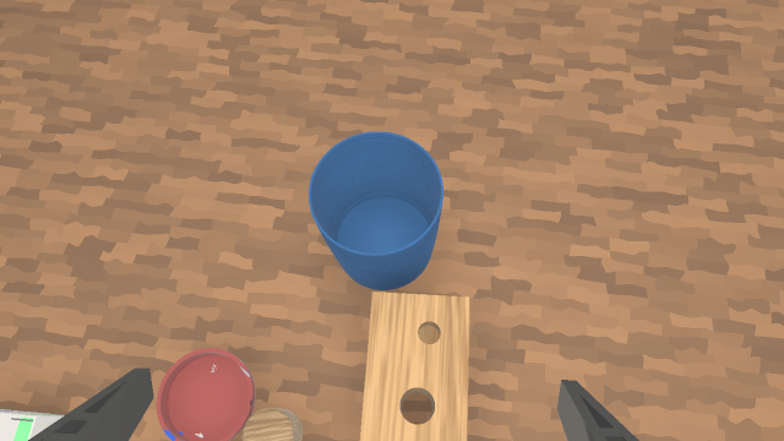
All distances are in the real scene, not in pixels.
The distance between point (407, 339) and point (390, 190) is 14.1 cm.
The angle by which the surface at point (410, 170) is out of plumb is 1°.
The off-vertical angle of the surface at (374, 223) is 90°.
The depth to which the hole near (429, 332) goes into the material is 1.6 cm.
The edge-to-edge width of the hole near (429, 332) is 1.6 cm.
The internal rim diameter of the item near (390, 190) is 8.8 cm.
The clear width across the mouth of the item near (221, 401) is 6.8 cm.
